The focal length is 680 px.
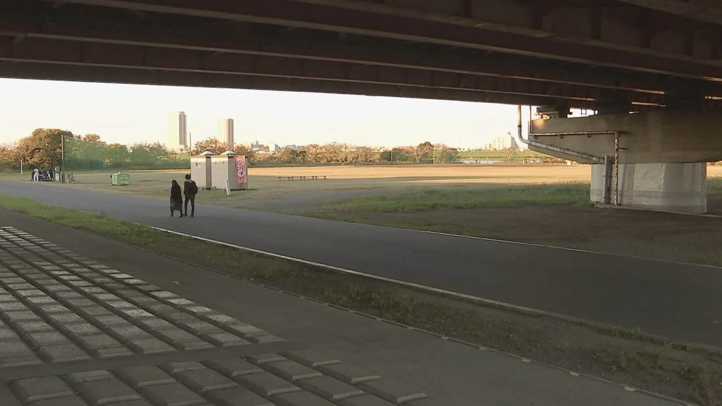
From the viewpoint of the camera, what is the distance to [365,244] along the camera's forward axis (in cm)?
1697

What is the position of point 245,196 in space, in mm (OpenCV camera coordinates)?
(-6537, -348, 38767)

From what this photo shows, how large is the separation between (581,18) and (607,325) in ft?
26.8

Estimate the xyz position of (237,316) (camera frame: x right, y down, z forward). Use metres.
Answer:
(-1.51, 1.39, 8.37)

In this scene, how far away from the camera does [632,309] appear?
9711mm

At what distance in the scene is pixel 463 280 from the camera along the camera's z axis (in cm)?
1188

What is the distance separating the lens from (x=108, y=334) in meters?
7.24

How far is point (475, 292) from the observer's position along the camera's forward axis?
10883mm

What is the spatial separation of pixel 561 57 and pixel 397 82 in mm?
6143

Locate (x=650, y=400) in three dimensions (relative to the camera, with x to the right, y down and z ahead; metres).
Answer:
(2.34, 1.60, 5.49)

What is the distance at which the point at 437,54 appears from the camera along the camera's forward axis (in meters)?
18.1

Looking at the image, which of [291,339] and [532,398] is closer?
[532,398]

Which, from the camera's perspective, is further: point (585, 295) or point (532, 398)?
point (585, 295)

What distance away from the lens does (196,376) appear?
580cm

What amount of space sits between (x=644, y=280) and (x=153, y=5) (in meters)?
9.67

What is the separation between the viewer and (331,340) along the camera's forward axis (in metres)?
7.22

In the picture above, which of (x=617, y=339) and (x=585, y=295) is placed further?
(x=585, y=295)

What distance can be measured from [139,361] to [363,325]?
2699 mm

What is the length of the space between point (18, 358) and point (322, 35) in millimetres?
11616

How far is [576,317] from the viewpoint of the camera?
29.7ft

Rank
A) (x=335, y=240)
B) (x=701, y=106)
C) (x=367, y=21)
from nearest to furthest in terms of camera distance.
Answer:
(x=367, y=21) < (x=335, y=240) < (x=701, y=106)

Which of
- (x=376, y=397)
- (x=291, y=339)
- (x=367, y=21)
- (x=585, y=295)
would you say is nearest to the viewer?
(x=376, y=397)

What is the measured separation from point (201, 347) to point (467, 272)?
6.96 metres
